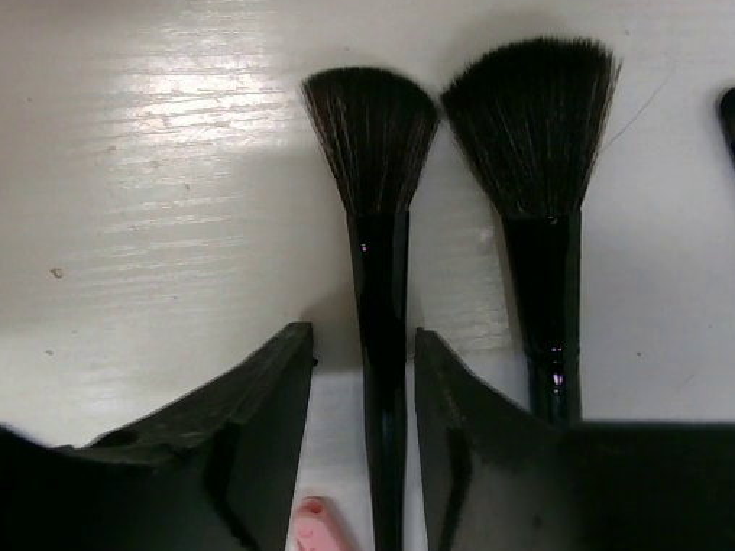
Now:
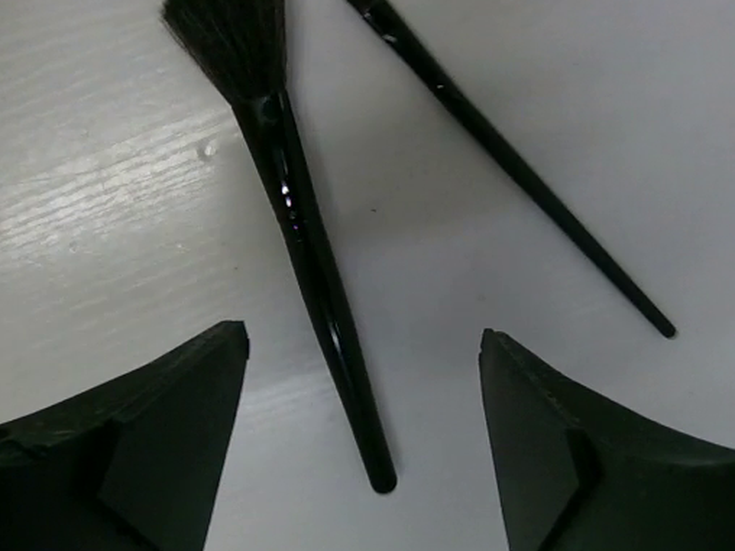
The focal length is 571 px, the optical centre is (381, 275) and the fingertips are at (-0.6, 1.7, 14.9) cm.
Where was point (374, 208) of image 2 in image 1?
[639, 352]
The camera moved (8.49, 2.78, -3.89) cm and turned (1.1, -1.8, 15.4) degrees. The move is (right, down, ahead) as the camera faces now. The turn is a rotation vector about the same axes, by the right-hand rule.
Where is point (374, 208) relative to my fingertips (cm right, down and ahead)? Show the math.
Same point in image 1: (639, 352)
Lens distortion: small
Without the rotation = (639, 352) rotated by (-1.1, 1.8, -15.4) degrees = (674, 289)
Shift in x = 674 − 374 = 300 px
Pixels from centre = 674 − 381 = 293 px
Depth = (focal length × move right − pixels from centre × move ahead) / shift = (571 × 8.49 − 293 × (-3.89)) / 300 = (4847.79 − (-1139.77)) / 300 = 5987.56 / 300 = 20.0 cm
Right of the camera = (x − centre x) × depth / focal length = (374 − 381) × 20.0 / 571 = -0.2 cm
Down from the camera = (y − centre y) × depth / focal length = (208 − 275) × 20.0 / 571 = -2.3 cm
From the fingertips = (right, down, depth) − fingertips = (-0.2, -2.3, 20.0) − (-0.6, 1.7, 14.9) = (0.4, -4.0, 5.1) cm
Would the fingertips close on that exact spot? no
